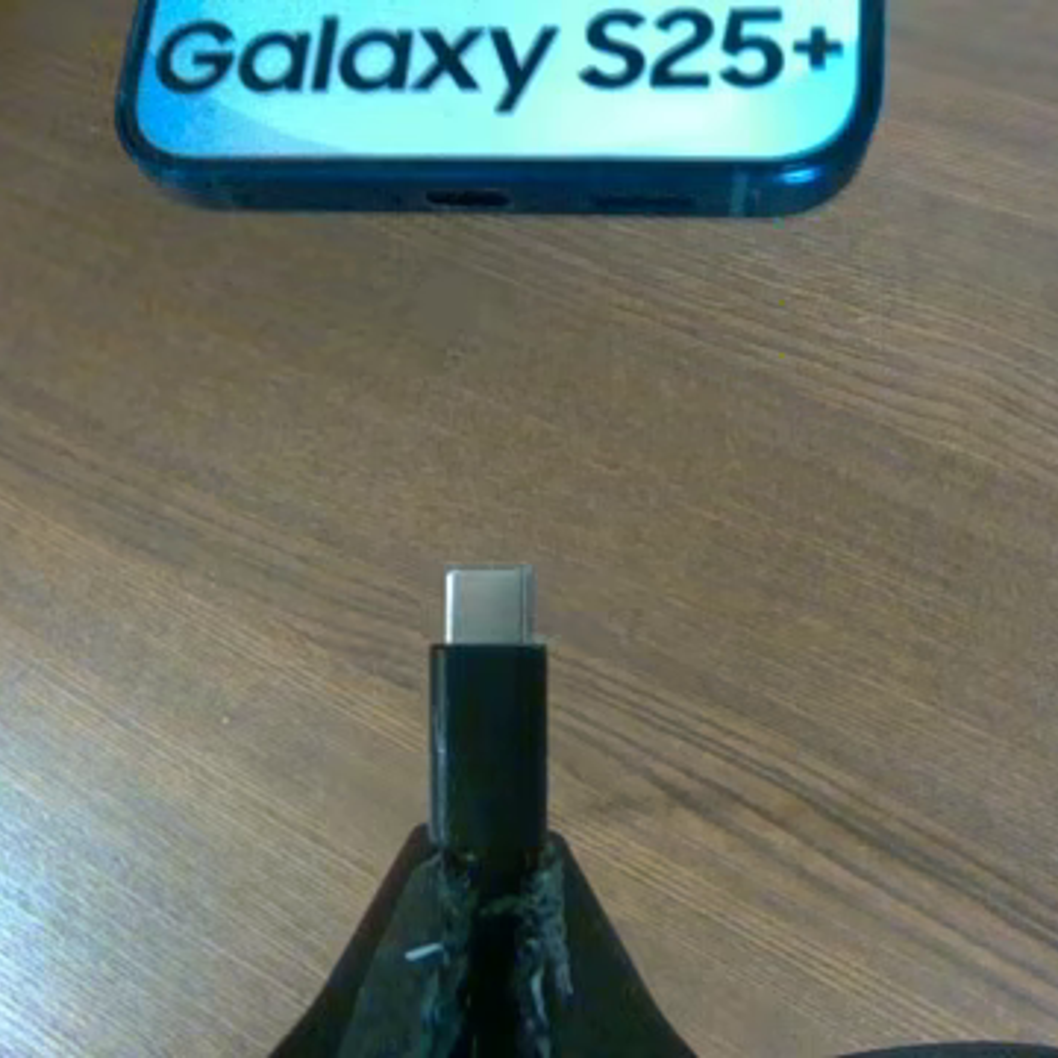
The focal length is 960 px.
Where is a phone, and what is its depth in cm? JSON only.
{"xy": [301, 104], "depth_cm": 9.5}
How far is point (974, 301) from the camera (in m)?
0.372
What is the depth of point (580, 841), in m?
0.326
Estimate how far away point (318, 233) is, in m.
0.431
